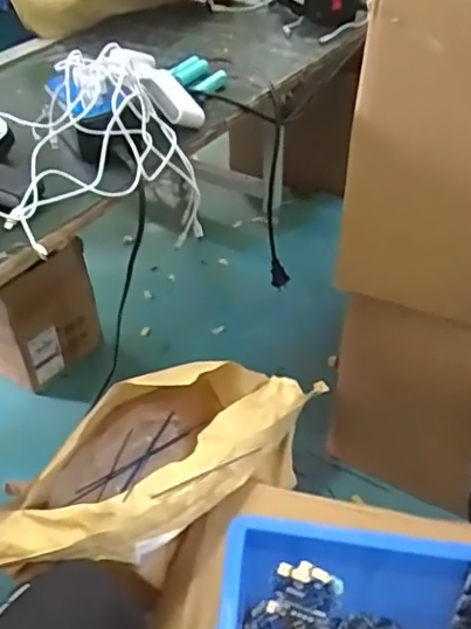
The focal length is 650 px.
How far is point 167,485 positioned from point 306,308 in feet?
2.999

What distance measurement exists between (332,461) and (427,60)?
0.812 metres

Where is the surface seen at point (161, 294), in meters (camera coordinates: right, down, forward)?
(-0.196, -0.054, 1.705)

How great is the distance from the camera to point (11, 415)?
143.4 centimetres

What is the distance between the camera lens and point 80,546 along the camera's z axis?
2.013 feet

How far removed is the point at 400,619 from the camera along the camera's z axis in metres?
0.629

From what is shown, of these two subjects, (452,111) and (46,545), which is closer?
(46,545)

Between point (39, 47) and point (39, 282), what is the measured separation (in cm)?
50.4

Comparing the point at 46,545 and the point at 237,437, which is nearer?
the point at 46,545

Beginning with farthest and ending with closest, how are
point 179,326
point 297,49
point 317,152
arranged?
point 317,152 > point 179,326 > point 297,49

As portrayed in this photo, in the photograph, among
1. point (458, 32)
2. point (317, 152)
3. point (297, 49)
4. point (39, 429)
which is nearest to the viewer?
point (458, 32)

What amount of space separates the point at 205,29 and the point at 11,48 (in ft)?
0.995

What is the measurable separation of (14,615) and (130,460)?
24.5 cm

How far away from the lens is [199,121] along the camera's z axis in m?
0.743

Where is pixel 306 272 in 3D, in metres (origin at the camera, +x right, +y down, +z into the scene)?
(0.168, -0.100, 1.601)

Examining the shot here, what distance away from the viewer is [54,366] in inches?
56.61

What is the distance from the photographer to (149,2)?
106.8 centimetres

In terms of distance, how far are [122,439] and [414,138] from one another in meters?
0.541

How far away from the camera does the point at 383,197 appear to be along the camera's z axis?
3.151 ft

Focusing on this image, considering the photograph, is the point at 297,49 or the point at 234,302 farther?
the point at 234,302

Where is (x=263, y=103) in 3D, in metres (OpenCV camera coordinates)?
(0.034, -0.271, 0.846)

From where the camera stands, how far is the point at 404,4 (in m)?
0.752

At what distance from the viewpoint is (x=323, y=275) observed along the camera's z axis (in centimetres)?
157.0
